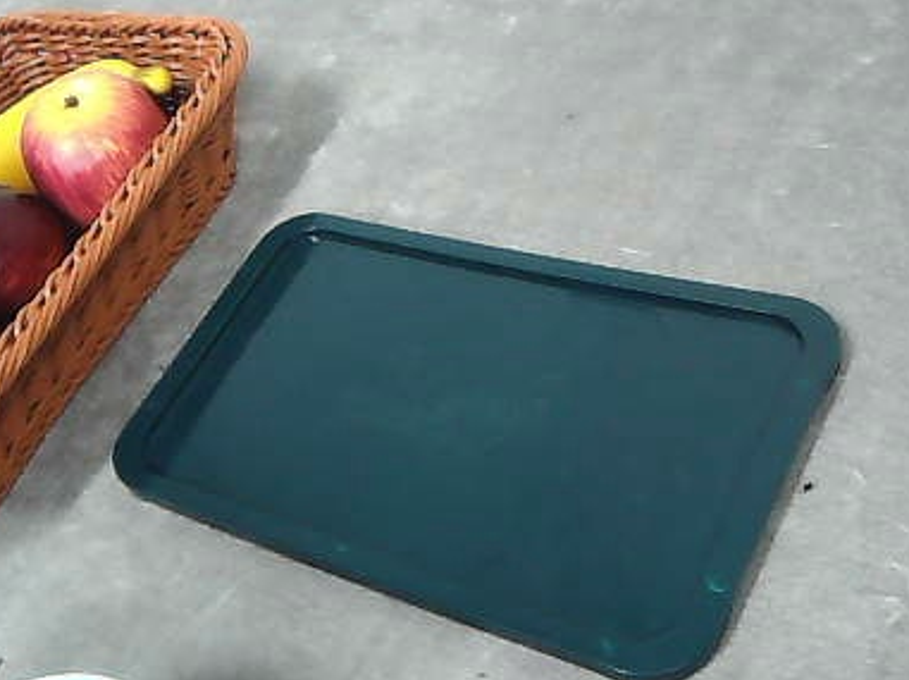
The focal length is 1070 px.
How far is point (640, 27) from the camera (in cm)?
52.6
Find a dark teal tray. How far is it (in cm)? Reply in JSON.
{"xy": [485, 435], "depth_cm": 41.4}
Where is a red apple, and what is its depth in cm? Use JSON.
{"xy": [91, 137], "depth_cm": 48.1}
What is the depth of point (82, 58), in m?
0.571
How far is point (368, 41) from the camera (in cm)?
58.7
